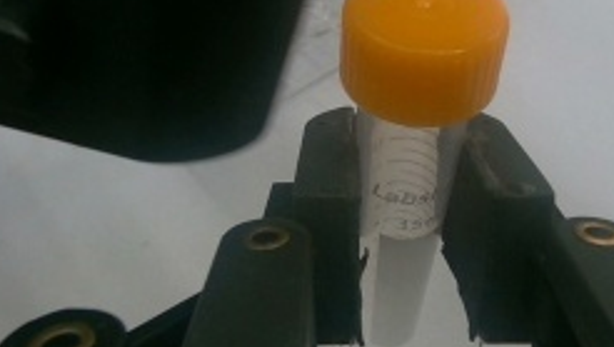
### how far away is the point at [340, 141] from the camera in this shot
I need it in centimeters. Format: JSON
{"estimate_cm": 8.0}

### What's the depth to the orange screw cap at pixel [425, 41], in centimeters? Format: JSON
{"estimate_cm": 5.4}

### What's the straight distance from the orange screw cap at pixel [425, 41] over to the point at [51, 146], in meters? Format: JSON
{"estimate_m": 0.244}

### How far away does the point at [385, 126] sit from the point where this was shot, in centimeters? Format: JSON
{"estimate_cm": 6.5}

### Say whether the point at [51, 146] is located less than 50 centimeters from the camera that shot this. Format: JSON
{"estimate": true}

